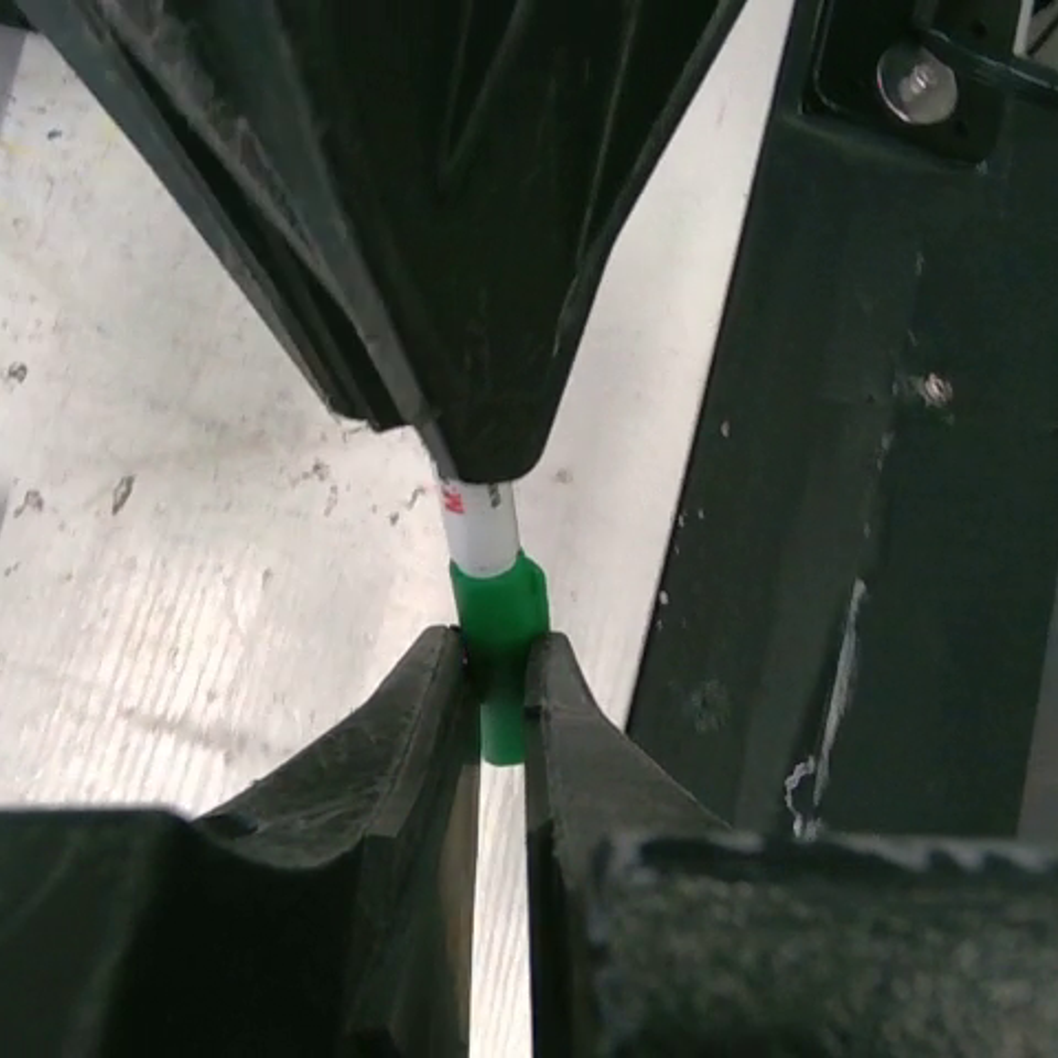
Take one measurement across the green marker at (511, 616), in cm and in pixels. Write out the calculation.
True size: about 1.4 cm
Edges: (459, 626), (548, 610)
Apparent size = sqrt((548 - 459)^2 + (626 - 610)^2) = 90 px
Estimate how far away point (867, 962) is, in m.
0.031
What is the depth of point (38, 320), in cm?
26.7
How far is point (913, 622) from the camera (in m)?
0.305
